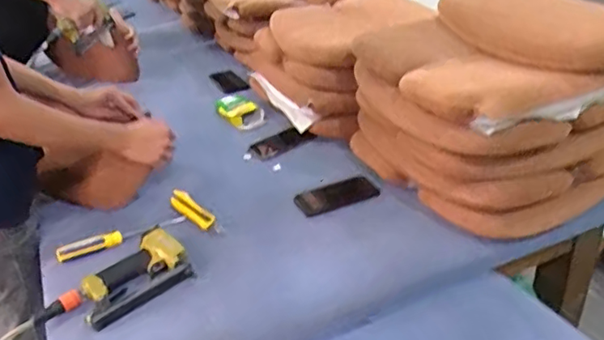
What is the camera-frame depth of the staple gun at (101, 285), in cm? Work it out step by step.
Edges: (35, 323), (177, 239)
Real size parallel to the image plane ≈ 26.9 cm
Size in the image = sqrt((177 - 35)^2 + (323 - 239)^2) = 165 px
Focal length ≈ 570 px
Distance from the camera = focal length * real size / size in the image = 570 * 26.9 / 165 = 92.9 cm
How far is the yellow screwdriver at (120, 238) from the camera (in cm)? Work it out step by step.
Edges: (55, 256), (183, 216)
Real size parallel to the image plane ≈ 25.2 cm
Size in the image = sqrt((183 - 55)^2 + (256 - 216)^2) = 134 px
Distance from the camera = focal length * real size / size in the image = 570 * 25.2 / 134 = 107.2 cm
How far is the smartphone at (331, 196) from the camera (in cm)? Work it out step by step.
Edges: (297, 208), (373, 184)
Real size parallel to the image plane ≈ 16.0 cm
Size in the image = sqrt((373 - 297)^2 + (208 - 184)^2) = 80 px
Distance from the camera = focal length * real size / size in the image = 570 * 16.0 / 80 = 114.0 cm
